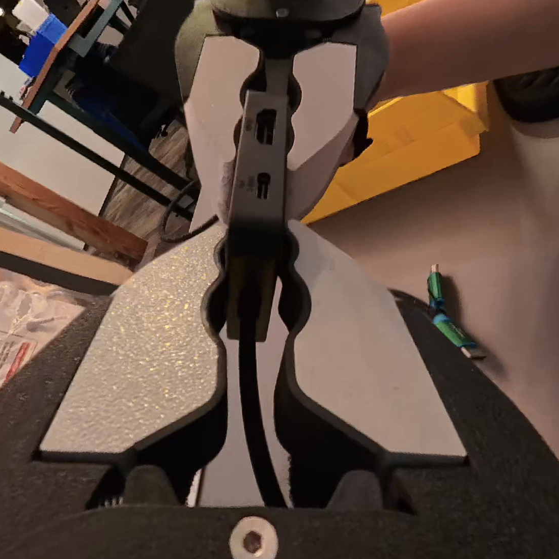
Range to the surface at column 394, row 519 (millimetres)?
Around 55 mm.

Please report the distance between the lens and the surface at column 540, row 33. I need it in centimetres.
Approximately 25.6 cm.

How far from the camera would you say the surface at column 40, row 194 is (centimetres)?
About 276.5 cm.

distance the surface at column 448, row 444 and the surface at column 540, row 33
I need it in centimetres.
About 29.3 cm apart.

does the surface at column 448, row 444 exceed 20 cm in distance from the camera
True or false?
False.

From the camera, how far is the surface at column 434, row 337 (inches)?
Maybe 3.5 in.

